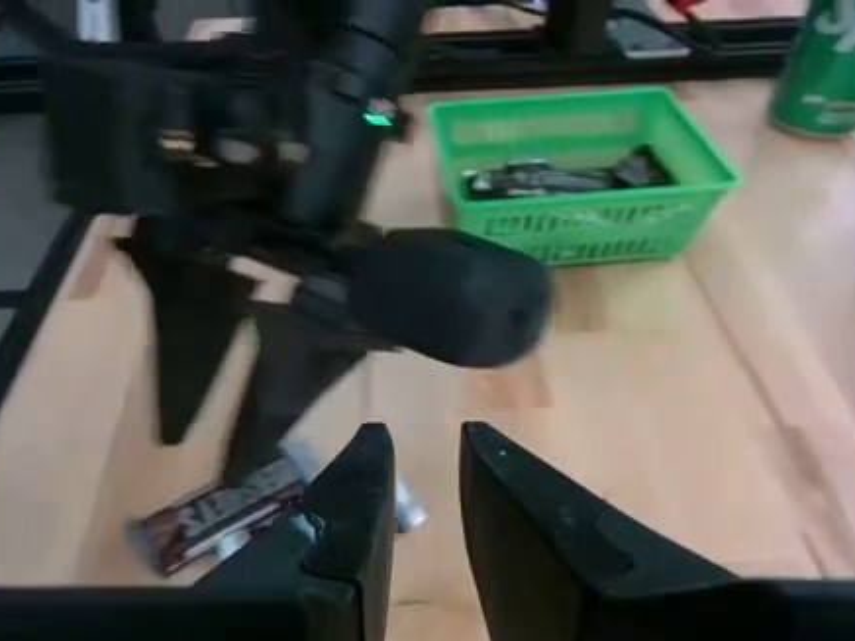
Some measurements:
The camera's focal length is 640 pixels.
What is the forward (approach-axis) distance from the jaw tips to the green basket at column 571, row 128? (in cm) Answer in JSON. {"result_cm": 33.8}
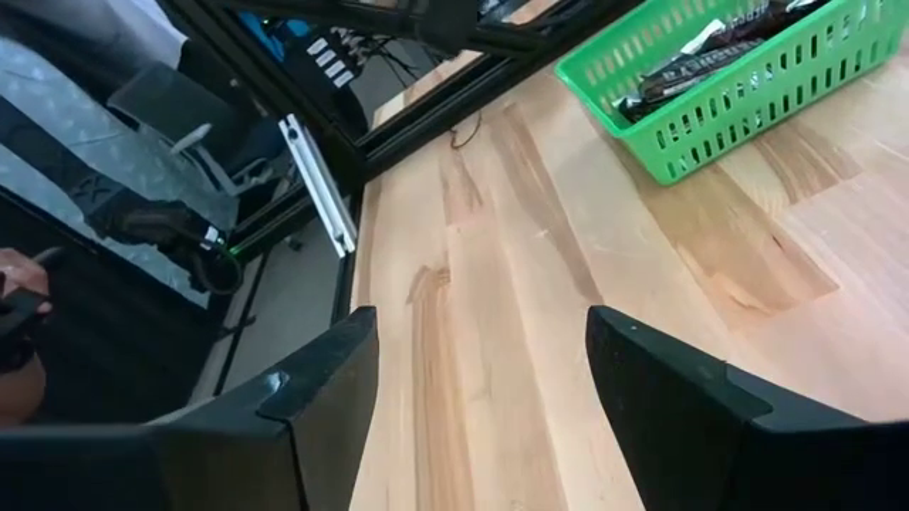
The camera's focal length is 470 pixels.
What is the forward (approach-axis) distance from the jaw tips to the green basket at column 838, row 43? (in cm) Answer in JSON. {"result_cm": 14.1}
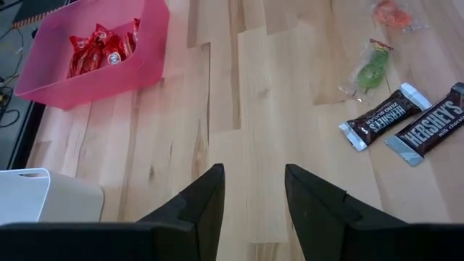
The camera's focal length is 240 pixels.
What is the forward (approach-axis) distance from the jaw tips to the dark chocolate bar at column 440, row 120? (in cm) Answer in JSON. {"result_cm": 10.6}
